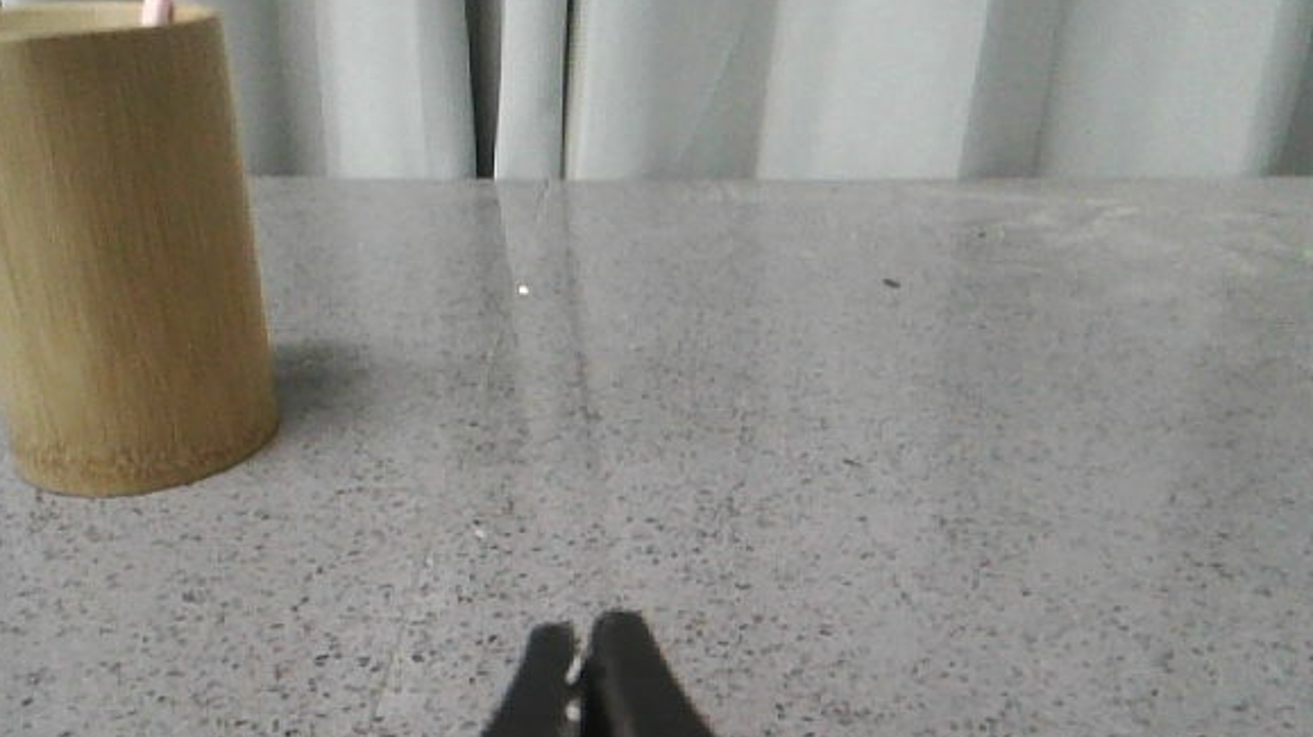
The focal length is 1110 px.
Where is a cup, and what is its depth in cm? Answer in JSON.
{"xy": [75, 123], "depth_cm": 28.3}
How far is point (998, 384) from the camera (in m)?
0.395
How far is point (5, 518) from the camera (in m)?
0.316
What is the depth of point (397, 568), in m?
0.292
